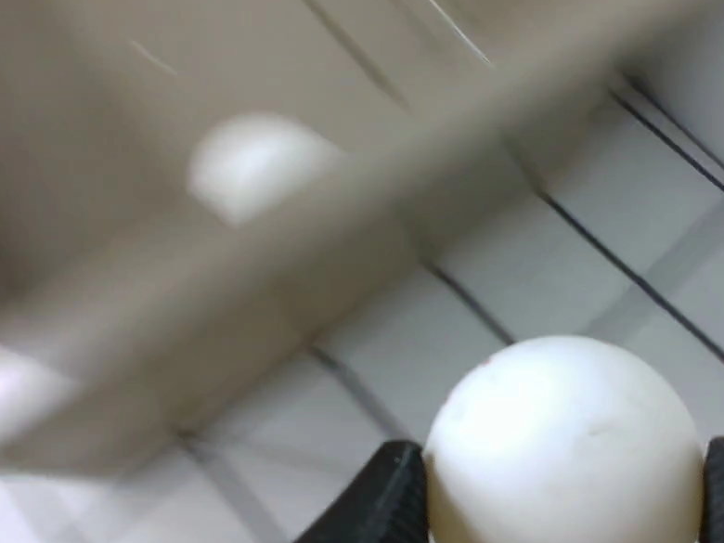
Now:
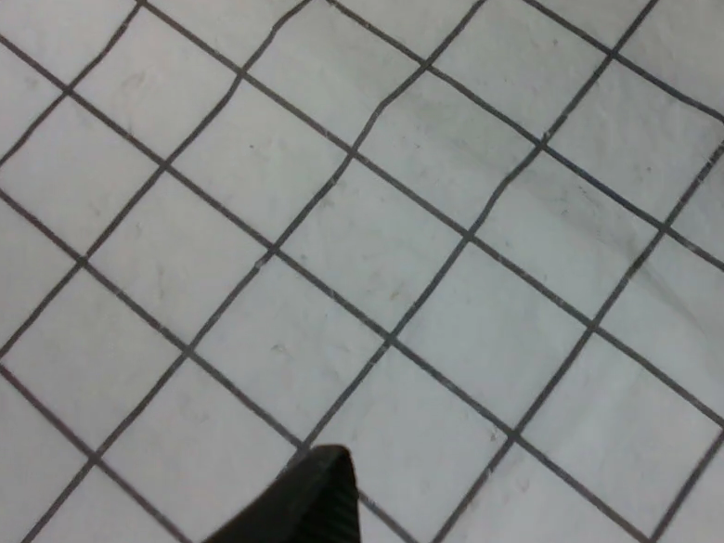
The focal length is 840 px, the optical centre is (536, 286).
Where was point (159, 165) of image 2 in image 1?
out of view
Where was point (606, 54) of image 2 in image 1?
out of view
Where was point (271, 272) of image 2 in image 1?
out of view
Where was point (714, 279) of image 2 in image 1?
out of view
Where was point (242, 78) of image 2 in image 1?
out of view
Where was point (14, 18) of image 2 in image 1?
out of view
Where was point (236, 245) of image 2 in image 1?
out of view
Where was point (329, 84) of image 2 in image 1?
out of view
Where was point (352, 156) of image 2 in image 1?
out of view
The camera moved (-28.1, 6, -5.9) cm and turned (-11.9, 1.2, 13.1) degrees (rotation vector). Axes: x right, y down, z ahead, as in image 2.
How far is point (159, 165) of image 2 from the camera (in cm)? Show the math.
In image 1: out of view, so can't triangulate
Depth by eye ≈ 28.2 cm
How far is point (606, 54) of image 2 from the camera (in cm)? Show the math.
In image 1: out of view, so can't triangulate
Depth by eye ≈ 28.4 cm
